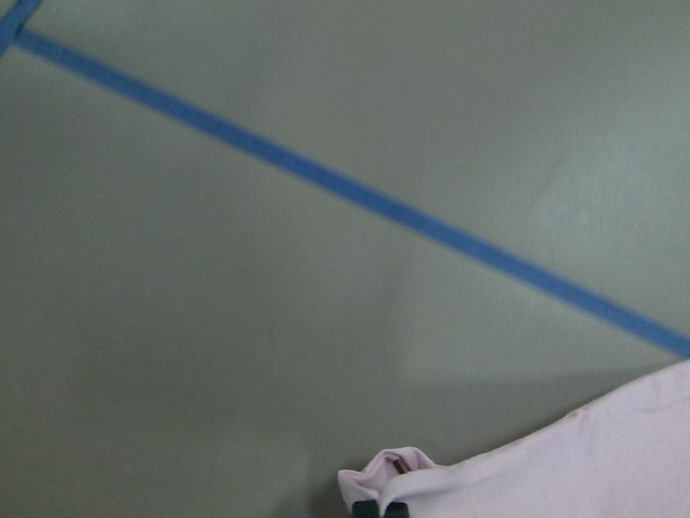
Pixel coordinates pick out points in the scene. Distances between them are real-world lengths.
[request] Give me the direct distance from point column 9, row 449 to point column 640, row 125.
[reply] about 31.4 centimeters
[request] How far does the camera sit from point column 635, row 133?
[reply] about 24.8 centimeters
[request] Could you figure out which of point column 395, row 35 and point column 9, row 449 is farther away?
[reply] point column 395, row 35
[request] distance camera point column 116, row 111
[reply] about 22.4 centimeters
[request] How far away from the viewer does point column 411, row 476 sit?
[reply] about 19.2 centimeters
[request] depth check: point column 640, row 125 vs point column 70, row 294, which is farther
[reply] point column 640, row 125
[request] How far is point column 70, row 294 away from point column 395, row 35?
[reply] about 19.0 centimeters
